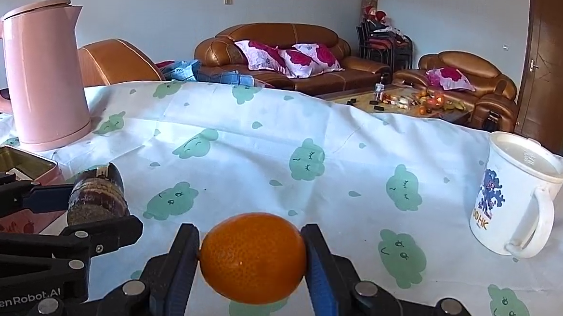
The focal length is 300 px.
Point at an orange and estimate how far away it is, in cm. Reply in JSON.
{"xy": [253, 255], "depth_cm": 9.6}
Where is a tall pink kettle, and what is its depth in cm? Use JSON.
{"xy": [49, 109], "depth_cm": 37.5}
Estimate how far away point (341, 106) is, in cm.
38.5
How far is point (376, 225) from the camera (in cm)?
24.9
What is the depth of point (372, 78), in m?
2.972
